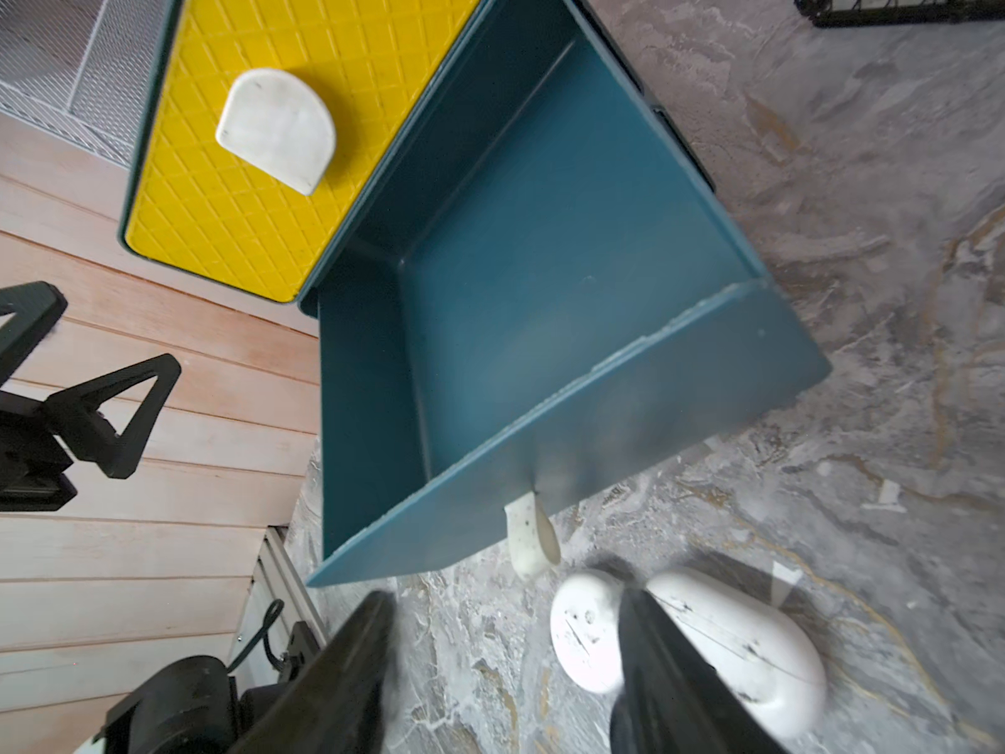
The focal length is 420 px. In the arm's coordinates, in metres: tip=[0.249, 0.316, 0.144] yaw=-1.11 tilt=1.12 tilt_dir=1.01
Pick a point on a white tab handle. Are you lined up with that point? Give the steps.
White tab handle: at (531, 535)
Where the gripper would land, going straight down: (720, 595)
Error right in the picture ≈ -0.018 m
Error up in the picture ≈ 0.017 m
Picture right, in the arm's axes = (cos(yaw), sin(yaw)) = (cos(-1.11), sin(-1.11)) = (0.445, -0.896)
Picture up, in the arm's axes = (-sin(yaw), cos(yaw)) = (0.896, 0.445)
Move = error right · picture right + error up · picture up = -0.018 · (0.445, -0.896) + 0.017 · (0.896, 0.445) = (0.007, 0.024) m
Goal = tip + move = (0.249, 0.316) + (0.007, 0.024) = (0.256, 0.340) m
Distance to move = √(0.007² + 0.024²) = 0.025 m
Lined up (within 0.02 m)? 0.025 ≥ 0.02, so no
